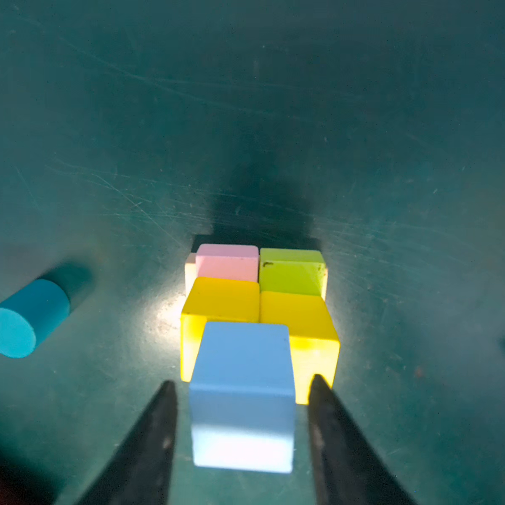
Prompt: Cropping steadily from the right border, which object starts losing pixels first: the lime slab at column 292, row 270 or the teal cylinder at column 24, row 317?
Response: The lime slab.

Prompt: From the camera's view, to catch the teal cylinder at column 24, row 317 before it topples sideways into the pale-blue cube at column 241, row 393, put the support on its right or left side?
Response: Right.

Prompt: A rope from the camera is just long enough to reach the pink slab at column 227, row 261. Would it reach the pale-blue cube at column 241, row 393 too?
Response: Yes.

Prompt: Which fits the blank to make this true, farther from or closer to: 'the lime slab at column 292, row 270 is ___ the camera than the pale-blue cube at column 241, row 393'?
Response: Farther from.

